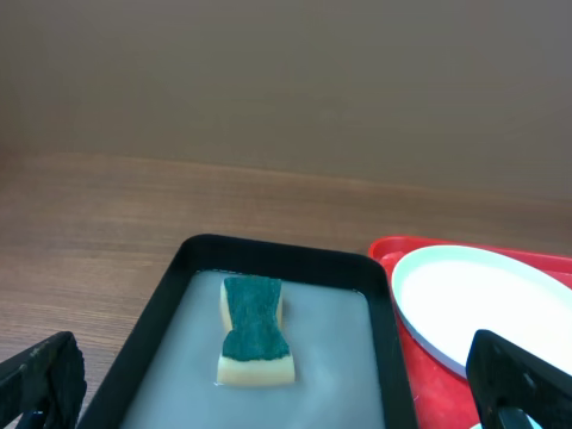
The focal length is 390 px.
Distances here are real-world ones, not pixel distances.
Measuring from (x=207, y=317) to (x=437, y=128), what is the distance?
17.71 inches

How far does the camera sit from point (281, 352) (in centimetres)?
27.2

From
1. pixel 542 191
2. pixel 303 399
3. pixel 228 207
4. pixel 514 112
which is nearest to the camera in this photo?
pixel 303 399

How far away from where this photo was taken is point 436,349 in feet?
1.018

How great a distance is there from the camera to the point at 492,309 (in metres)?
0.372

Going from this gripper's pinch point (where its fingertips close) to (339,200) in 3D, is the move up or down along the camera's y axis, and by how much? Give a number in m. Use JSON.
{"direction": "up", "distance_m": 0.053}

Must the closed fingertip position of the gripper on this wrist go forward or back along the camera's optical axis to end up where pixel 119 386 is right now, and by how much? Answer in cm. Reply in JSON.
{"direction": "forward", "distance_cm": 14.3}

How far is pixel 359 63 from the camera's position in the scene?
0.548 meters

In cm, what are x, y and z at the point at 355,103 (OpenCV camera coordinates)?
(10.3, -16.5, 57.6)

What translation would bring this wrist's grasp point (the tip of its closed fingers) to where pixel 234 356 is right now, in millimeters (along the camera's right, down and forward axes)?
(-33, 64, 170)

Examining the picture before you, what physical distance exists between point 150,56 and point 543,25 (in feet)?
1.767

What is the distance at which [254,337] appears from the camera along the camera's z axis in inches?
11.03

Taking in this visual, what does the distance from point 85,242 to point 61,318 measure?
115 millimetres

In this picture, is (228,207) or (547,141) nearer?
(228,207)

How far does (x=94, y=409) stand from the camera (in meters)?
0.212

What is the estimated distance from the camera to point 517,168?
61.4 centimetres

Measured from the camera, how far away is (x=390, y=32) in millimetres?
527

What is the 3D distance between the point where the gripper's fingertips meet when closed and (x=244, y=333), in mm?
197

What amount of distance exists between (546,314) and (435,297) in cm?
10.4

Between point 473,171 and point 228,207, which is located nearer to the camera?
point 228,207

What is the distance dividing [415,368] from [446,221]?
27.3 cm

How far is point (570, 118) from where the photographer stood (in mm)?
572

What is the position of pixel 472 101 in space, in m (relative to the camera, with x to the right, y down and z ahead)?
(0.271, -0.164, 0.567)

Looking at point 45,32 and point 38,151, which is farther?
point 38,151

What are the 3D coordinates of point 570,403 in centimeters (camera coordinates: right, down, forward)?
(4.7, 3.1, 6.4)

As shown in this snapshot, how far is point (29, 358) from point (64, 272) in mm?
333

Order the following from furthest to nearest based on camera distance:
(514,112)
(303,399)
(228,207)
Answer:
(514,112) > (228,207) > (303,399)
